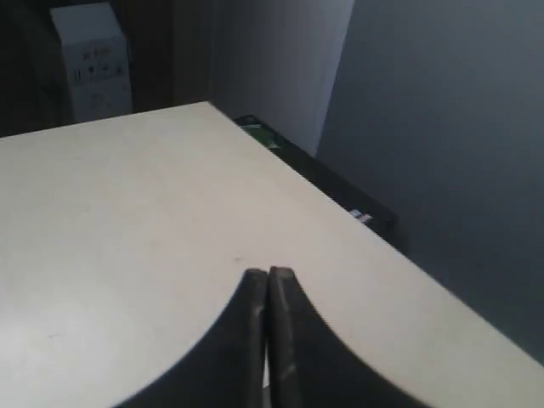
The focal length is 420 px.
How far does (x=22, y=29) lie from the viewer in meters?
1.47

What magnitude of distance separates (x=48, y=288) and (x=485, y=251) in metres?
0.73

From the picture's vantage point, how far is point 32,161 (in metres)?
0.61

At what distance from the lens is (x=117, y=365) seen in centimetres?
38.6

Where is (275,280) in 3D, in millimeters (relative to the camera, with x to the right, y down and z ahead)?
(1, 24, 106)

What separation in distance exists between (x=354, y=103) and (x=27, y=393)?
2.700 feet

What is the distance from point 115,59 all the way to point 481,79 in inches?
44.25

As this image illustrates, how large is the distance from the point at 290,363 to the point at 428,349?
1.431 feet

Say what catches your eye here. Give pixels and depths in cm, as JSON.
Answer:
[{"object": "dark ledge", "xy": [340, 191], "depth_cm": 100.4}]

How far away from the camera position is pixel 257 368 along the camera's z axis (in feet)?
0.23

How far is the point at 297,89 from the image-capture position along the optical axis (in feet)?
3.76

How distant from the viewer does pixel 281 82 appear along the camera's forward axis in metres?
1.20

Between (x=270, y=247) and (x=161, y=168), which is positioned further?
(x=161, y=168)

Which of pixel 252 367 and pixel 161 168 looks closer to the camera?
pixel 252 367

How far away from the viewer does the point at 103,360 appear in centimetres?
38.8

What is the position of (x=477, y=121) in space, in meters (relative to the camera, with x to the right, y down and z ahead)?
(0.364, -0.115, 0.746)

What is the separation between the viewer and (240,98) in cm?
141.6

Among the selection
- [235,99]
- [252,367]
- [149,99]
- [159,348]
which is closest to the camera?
[252,367]
